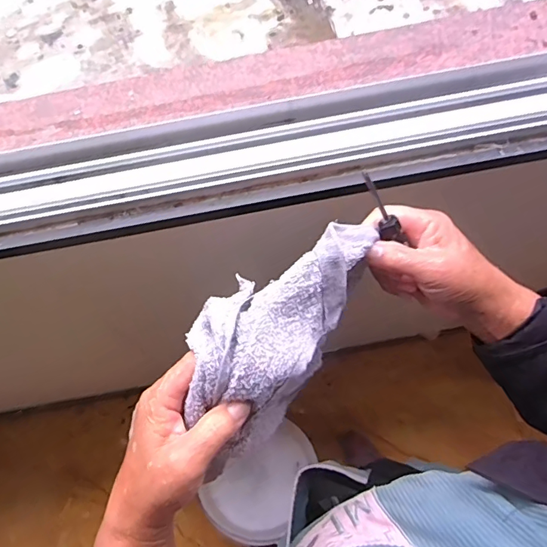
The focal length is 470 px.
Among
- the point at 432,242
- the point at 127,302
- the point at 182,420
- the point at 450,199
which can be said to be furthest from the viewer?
the point at 450,199

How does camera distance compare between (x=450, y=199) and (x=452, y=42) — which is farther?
(x=450, y=199)

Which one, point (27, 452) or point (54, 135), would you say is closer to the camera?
point (54, 135)

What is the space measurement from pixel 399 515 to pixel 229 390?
146 millimetres

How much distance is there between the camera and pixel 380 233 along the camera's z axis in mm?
384

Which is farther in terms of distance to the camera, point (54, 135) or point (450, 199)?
point (450, 199)

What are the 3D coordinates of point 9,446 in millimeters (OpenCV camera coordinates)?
(-799, 525, 1346)

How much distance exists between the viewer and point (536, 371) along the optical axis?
0.39m

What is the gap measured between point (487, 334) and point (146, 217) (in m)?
0.32

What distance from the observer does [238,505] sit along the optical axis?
111.7 cm

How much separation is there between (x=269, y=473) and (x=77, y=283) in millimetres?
852

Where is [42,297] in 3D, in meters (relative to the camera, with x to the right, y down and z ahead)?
(-0.740, 0.078, 1.448)

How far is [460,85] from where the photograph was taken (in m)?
0.48

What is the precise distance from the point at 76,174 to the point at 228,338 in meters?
0.26

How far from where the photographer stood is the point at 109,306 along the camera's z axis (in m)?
1.52

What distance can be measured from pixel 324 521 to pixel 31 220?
373 millimetres

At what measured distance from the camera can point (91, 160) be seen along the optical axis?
452 millimetres

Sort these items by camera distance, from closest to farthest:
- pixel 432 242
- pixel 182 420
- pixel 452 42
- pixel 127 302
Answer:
pixel 182 420 < pixel 432 242 < pixel 452 42 < pixel 127 302

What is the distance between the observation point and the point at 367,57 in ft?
1.65

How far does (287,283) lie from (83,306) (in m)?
1.33

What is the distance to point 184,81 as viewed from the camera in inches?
19.50

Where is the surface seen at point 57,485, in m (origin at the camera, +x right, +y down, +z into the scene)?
(-0.652, 0.637, 1.344)

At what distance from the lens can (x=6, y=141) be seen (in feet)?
1.53
